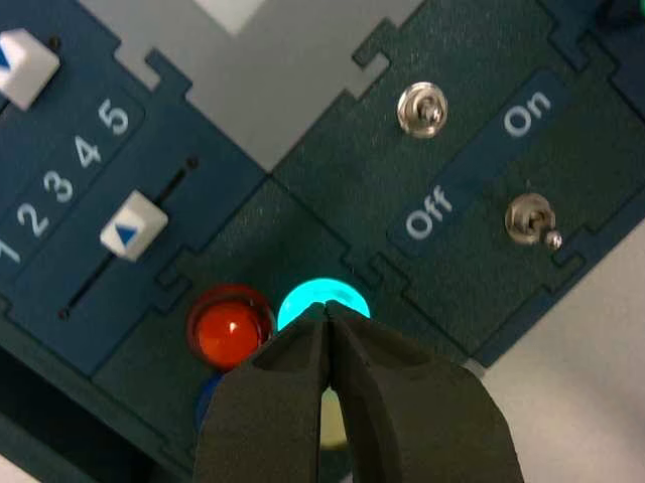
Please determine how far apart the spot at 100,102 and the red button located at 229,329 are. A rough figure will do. ~9 centimetres
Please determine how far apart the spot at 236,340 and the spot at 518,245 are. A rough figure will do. ~10 centimetres
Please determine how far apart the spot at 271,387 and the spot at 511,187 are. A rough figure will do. ~12 centimetres
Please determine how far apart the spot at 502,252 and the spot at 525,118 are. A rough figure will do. ~5 centimetres
